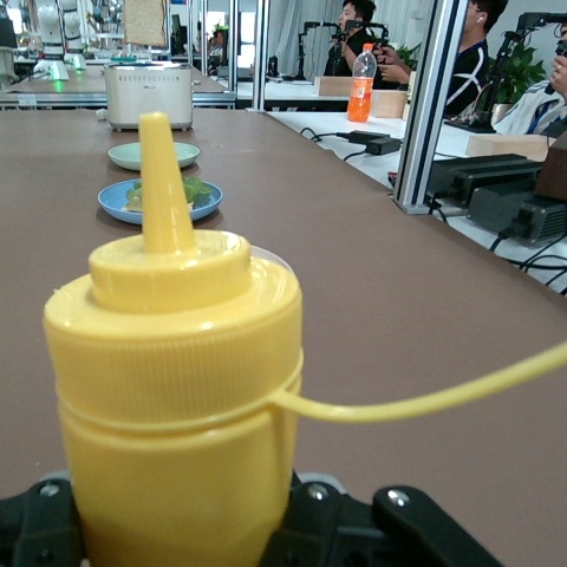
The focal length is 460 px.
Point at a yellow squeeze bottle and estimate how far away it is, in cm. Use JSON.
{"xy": [174, 341], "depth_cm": 9.5}
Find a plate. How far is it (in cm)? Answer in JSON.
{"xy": [113, 200], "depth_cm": 73.0}
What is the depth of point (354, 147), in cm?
126.8
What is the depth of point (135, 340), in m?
0.10
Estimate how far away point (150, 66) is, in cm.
130.9
